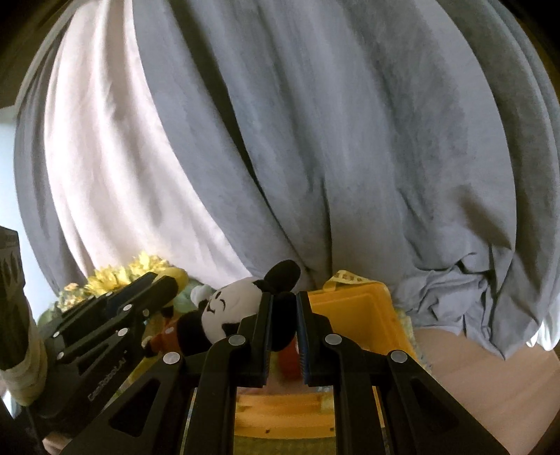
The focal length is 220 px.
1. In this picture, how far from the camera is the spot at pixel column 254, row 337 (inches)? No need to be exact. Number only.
3
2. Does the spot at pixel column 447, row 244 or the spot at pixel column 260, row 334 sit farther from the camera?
spot at pixel column 447, row 244
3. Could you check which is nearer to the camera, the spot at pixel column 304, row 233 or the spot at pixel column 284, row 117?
spot at pixel column 284, row 117
